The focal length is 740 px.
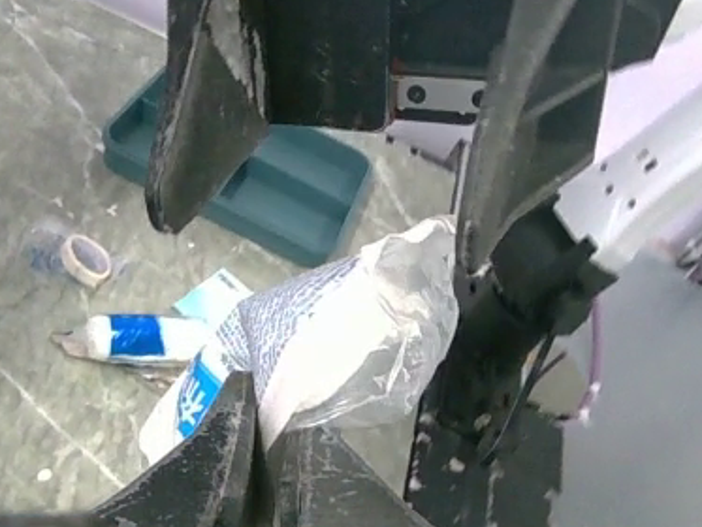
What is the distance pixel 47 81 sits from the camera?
0.646 meters

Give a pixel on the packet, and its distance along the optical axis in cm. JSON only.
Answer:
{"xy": [343, 319], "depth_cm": 13.2}

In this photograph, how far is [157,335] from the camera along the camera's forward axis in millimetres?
475

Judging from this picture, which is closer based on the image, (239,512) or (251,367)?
(239,512)

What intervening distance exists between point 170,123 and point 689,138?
40.6 cm

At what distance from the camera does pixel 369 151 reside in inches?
30.28

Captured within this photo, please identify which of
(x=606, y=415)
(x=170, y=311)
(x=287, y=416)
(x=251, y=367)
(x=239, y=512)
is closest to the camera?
(x=239, y=512)

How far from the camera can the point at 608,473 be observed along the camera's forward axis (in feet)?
1.954

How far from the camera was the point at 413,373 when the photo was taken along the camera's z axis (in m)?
0.140

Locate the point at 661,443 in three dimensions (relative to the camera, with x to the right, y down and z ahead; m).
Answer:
(0.271, 0.157, 0.646)

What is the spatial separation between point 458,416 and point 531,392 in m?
0.086

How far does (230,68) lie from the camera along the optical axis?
0.197 meters

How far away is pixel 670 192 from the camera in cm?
48.8

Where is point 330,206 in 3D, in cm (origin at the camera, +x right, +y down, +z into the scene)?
(-1.9, -5.1, 66.5)

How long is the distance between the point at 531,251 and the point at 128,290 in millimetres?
292

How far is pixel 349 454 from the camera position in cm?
10.0

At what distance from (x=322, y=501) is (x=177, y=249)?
0.514 meters

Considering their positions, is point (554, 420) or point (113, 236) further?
point (554, 420)
